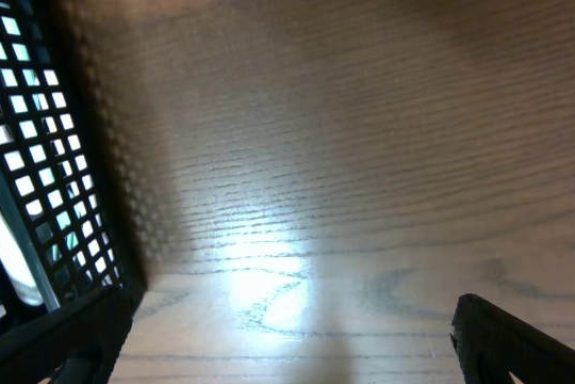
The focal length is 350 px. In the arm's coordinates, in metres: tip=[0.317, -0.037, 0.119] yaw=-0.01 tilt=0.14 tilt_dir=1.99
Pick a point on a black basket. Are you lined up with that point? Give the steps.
Black basket: pixel (16, 97)
Where the gripper would land: (302, 184)
Error right in the image ≈ -0.137 m
Error up in the image ≈ 0.055 m
Image right, in the arm's axes = (cos(yaw), sin(yaw)) = (cos(-0.01), sin(-0.01)) = (1.000, -0.010)
Image up, in the arm's axes = (-sin(yaw), cos(yaw)) = (0.010, 1.000)
Move = error right × image right + error up × image up = -0.137 × (1.000, -0.010) + 0.055 × (0.010, 1.000) = (-0.136, 0.056) m
Target = tip + move = (0.317, -0.037) + (-0.136, 0.056) = (0.181, 0.019) m
Distance to move = √((-0.136)² + 0.056²) = 0.147 m
Lined up (within 0.02 m)? 0.147 ≥ 0.02, so no
